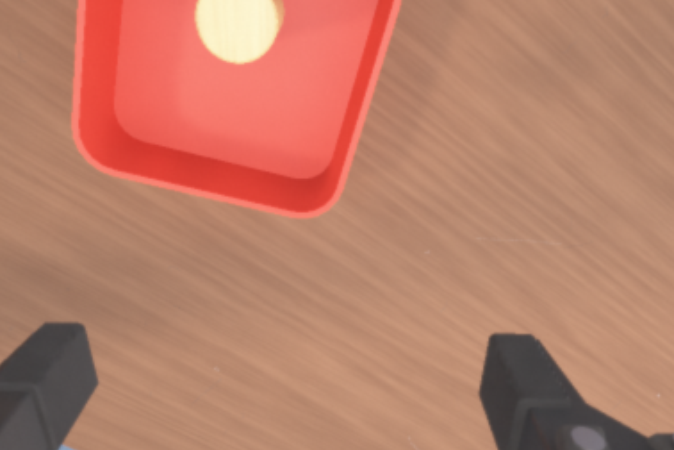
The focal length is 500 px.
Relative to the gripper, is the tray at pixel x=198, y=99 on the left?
yes

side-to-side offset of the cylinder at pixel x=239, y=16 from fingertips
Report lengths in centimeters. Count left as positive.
2.6

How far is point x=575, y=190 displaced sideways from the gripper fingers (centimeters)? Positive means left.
-14.9

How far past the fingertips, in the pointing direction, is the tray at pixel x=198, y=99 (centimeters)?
17.5

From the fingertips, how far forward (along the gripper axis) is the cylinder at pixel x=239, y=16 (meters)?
0.113

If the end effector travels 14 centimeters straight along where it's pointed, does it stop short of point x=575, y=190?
yes

